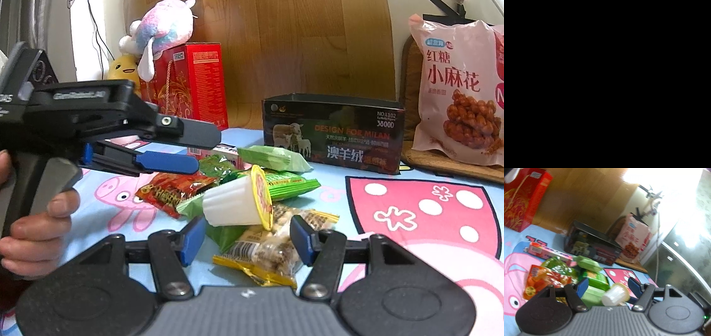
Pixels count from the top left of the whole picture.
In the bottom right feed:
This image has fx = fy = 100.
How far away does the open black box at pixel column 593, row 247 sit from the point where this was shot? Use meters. about 0.298 m
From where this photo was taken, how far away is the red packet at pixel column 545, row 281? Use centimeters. about 12.9 cm
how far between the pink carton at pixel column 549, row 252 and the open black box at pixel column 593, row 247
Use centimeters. about 14.2 cm
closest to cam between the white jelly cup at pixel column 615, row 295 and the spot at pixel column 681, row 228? the white jelly cup at pixel column 615, row 295
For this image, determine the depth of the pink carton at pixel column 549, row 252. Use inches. about 7.3 in
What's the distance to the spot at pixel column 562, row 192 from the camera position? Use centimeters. about 27.1 cm
